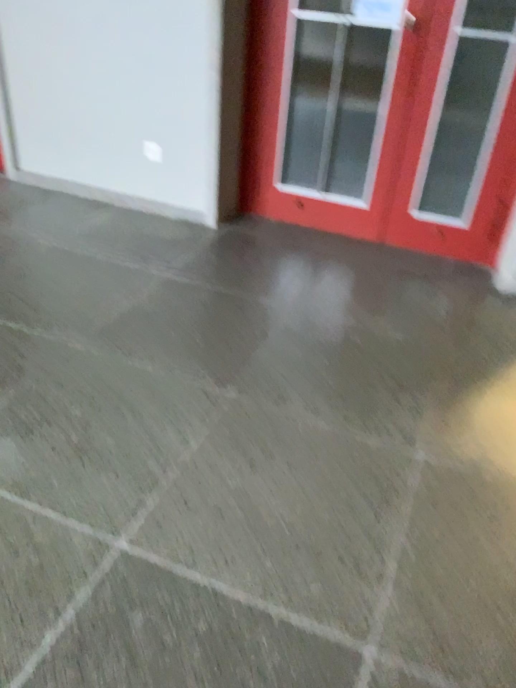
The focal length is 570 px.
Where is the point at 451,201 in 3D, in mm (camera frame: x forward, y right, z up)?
(2990, 1021, 709)

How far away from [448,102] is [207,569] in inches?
95.5

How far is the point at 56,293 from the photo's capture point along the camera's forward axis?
8.34 ft

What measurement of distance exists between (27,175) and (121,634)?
10.3 feet

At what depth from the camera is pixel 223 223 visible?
3.30m

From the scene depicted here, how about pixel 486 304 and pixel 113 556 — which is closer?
pixel 113 556

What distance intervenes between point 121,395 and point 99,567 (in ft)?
2.22

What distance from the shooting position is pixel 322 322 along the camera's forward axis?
8.14ft

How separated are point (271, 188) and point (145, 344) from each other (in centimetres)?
150

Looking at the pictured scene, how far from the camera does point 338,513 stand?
163cm

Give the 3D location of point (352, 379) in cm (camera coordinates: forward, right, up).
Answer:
(215, 36, -16)

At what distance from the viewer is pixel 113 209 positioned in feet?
11.0

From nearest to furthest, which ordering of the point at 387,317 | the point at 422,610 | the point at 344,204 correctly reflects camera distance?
the point at 422,610 < the point at 387,317 < the point at 344,204

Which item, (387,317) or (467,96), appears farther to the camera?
(467,96)

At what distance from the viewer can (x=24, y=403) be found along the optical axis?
1.92m

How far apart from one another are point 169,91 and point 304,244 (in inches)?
42.3

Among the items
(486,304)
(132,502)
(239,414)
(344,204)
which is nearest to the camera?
(132,502)

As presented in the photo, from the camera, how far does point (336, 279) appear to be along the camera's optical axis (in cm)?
283

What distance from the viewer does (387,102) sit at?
2.86 meters

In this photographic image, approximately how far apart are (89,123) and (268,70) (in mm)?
1085

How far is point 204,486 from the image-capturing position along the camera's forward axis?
168 centimetres

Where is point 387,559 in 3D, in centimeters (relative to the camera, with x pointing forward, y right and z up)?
(151, 34, -59)

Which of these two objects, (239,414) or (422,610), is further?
(239,414)
